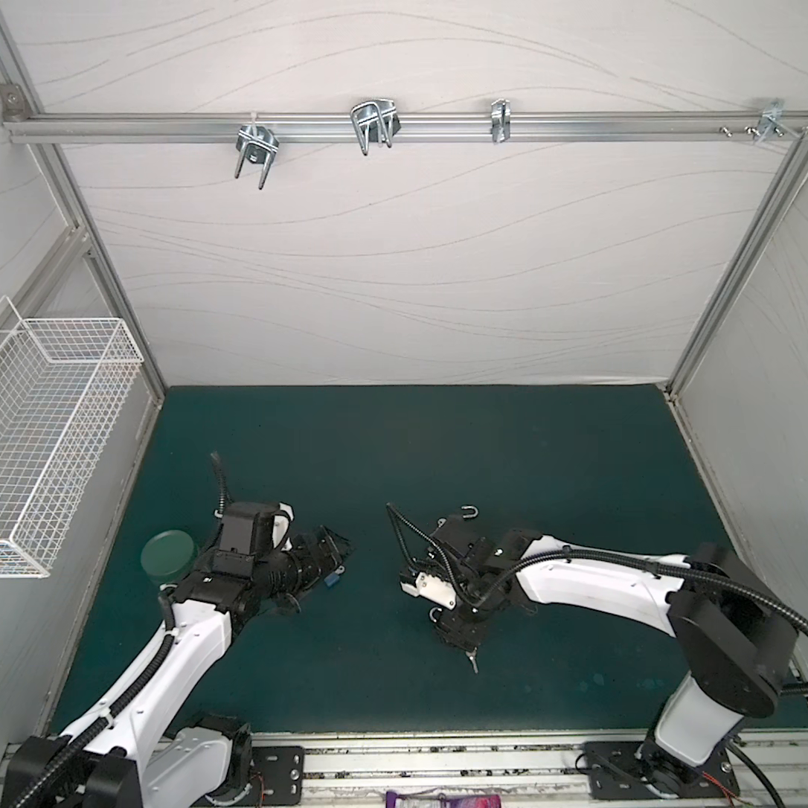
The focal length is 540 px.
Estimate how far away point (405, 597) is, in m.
0.819
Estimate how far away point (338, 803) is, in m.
0.738
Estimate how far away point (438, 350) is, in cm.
119.4
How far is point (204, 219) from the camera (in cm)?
96.0
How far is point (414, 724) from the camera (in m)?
0.798
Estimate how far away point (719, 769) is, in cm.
75.5
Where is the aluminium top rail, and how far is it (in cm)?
(19, 128), 78.2 cm
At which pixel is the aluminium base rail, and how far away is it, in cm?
(354, 768), 76.5 cm
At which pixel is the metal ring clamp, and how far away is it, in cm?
(501, 128), 79.9 cm
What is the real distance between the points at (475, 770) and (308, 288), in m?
0.883
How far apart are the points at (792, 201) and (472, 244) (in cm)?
53.9
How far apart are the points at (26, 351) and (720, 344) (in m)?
1.245
